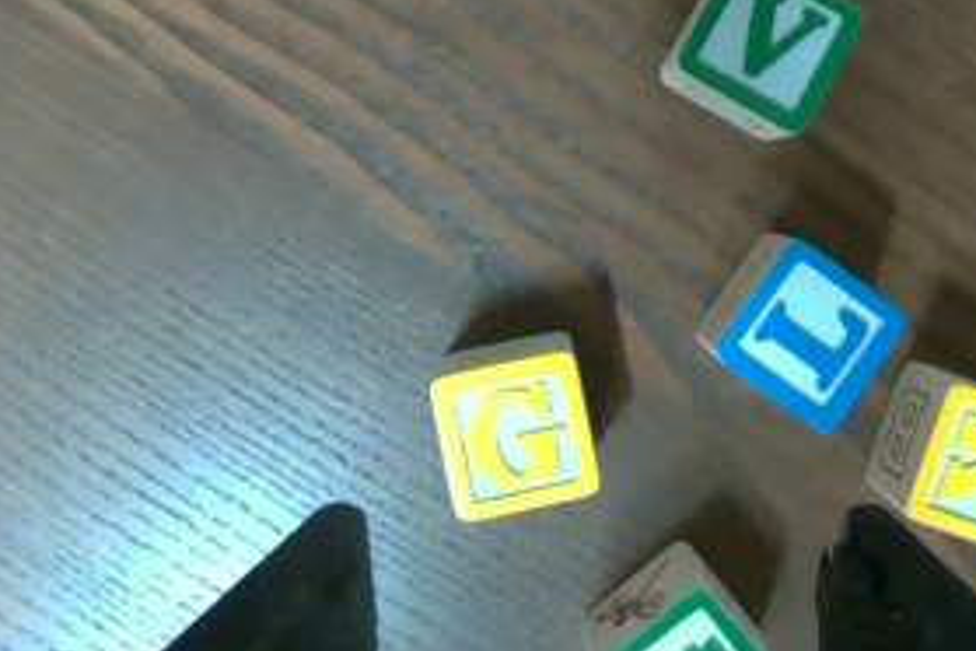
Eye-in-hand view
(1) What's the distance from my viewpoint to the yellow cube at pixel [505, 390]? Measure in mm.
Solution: Roughly 230 mm from the viewpoint.
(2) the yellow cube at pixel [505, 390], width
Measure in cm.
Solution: Looks like 3.0 cm.
